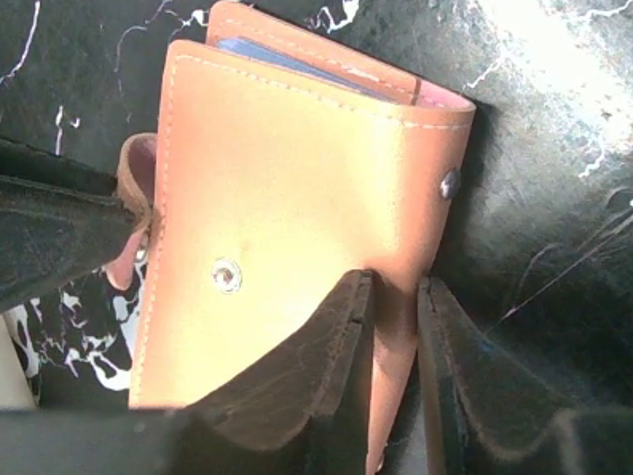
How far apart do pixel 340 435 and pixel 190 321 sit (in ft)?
0.341

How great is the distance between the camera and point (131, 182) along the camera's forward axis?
18.2cm

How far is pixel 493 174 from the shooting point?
13.8 centimetres

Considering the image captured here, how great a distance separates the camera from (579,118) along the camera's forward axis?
0.125m

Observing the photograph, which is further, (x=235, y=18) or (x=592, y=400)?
(x=235, y=18)

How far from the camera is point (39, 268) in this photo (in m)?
0.163

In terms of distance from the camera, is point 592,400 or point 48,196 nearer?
point 592,400

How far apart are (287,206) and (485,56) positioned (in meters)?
0.053

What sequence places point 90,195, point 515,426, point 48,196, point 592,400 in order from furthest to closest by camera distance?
point 90,195
point 48,196
point 592,400
point 515,426

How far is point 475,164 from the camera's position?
0.140 m

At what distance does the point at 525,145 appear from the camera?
13.3 centimetres

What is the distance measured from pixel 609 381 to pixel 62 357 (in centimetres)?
18.6

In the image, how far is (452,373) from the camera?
8.9 cm

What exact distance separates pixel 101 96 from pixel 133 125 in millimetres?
15

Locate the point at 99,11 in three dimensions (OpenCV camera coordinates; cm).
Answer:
(-6.1, -6.4, 20.1)

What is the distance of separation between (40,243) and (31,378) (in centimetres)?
12.3

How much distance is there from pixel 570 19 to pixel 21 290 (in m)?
0.131

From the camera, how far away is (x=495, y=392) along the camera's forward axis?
0.082m

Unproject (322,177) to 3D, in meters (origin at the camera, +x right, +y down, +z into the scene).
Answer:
(0.002, -0.012, 0.144)

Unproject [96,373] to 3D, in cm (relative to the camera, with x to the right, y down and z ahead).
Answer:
(-7.1, 4.5, 23.9)

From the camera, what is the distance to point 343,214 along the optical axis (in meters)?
0.144

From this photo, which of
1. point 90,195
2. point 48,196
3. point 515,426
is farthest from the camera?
point 90,195
